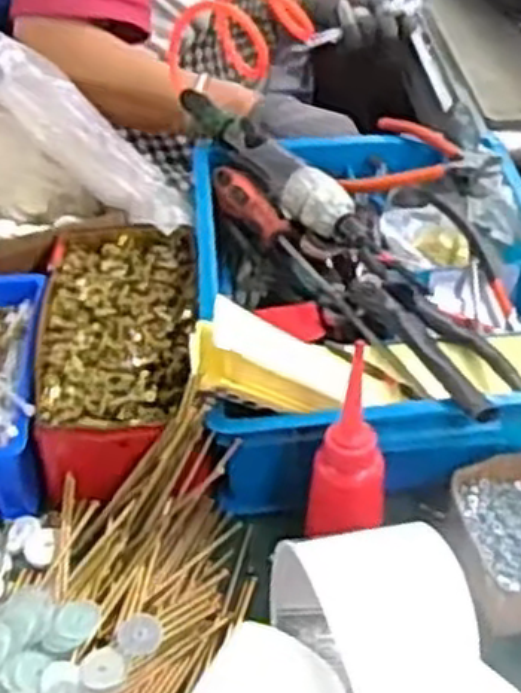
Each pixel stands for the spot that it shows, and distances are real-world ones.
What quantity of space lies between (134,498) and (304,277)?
23.4 centimetres

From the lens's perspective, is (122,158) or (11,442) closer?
(11,442)

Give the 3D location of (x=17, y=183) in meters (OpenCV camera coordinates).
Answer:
(-0.200, -0.134, 0.876)

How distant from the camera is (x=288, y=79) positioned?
178.1cm

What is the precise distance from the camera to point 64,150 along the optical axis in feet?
2.794

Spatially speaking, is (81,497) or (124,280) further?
(124,280)

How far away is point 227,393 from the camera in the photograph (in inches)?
25.40

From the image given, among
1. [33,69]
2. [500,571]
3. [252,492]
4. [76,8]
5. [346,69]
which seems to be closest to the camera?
[500,571]

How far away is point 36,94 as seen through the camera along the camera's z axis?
2.803 ft

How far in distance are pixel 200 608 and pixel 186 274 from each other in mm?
294

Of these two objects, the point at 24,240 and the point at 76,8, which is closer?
the point at 24,240

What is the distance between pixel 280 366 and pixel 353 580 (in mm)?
172

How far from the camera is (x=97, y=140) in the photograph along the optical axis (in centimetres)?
85.8

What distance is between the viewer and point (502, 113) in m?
1.201

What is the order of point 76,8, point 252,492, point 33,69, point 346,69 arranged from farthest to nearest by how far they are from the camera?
point 346,69 > point 76,8 > point 33,69 > point 252,492

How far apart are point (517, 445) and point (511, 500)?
0.039 m

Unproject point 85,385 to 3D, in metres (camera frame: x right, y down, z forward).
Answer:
(-0.122, 0.028, 0.736)

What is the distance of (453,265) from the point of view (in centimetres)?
84.5

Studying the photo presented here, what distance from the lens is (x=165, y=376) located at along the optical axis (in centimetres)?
75.6

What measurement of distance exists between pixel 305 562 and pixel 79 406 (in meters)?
0.237

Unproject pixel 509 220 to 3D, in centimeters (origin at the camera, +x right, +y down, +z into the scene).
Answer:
(20.7, -10.5, 84.7)

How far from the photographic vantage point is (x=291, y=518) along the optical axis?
694mm

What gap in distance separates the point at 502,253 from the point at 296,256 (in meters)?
0.177
